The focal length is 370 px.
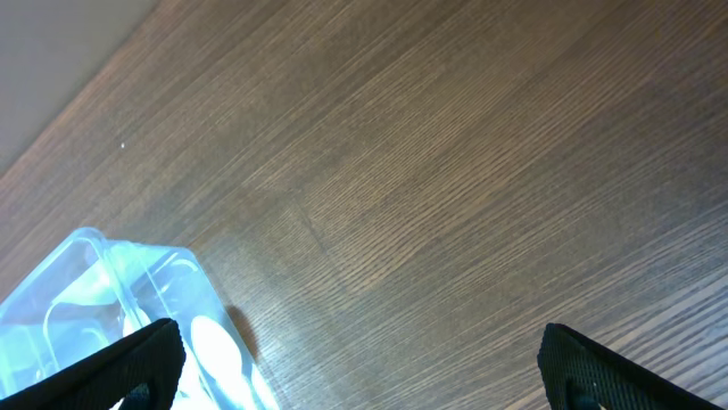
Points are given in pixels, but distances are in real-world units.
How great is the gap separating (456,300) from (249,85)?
26.7 cm

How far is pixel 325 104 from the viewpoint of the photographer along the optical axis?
0.323 metres

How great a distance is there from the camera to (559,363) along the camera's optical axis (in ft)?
0.283

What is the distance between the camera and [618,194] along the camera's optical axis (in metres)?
0.244

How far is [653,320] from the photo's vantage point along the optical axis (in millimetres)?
229

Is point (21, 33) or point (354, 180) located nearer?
point (354, 180)

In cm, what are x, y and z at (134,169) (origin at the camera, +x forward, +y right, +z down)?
(38.7, -23.8, -3.6)

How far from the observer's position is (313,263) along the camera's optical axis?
308 mm

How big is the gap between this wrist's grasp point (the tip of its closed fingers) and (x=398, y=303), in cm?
19.3

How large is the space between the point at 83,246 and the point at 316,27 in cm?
26.0

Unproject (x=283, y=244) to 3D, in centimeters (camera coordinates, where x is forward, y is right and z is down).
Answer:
(31.9, -6.6, 3.5)

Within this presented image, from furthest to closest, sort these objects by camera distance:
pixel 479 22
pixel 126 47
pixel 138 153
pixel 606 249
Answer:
1. pixel 126 47
2. pixel 138 153
3. pixel 479 22
4. pixel 606 249

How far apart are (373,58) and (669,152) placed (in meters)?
0.224

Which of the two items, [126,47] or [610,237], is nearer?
[610,237]

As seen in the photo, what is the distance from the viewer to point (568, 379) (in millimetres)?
82

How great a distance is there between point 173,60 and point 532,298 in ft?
1.334

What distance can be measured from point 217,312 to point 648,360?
1.047 ft

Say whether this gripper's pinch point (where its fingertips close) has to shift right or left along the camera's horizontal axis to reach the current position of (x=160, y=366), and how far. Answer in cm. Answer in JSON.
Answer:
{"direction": "left", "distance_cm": 4.6}

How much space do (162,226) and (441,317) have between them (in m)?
0.280

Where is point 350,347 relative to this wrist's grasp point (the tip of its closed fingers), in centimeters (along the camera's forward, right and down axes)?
(19.4, -0.7, 7.8)

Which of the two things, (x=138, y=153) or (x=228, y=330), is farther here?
(x=138, y=153)

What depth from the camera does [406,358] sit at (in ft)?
0.899

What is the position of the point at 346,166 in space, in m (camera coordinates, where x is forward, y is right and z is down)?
(0.309, -0.012, -0.031)

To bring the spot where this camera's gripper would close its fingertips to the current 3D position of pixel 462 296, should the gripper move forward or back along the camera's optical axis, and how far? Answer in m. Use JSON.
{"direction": "forward", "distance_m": 0.172}

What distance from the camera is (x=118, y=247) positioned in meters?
0.269

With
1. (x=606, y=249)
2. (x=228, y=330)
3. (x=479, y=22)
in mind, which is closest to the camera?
(x=606, y=249)

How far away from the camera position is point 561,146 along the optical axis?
0.851ft
